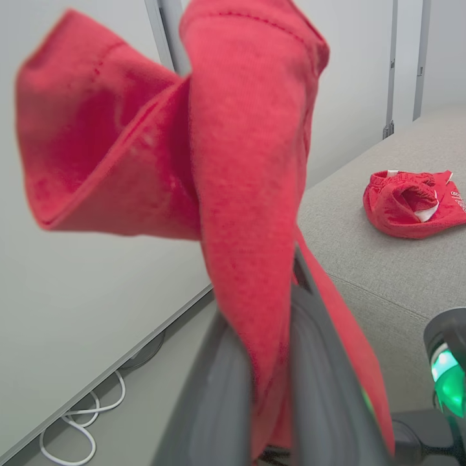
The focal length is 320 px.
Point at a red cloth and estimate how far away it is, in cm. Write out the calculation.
Position in the image: (403, 193)
Endpoints: (419, 173), (419, 238)
Apparent size = 238 - 173 = 65 px
Physical size: about 9.6 cm
Depth = focal length * physical size / apparent size = 320 * 9.6 / 65 = 47.3 cm
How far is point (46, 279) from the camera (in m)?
0.559
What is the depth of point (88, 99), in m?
0.074
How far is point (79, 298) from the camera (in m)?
0.611
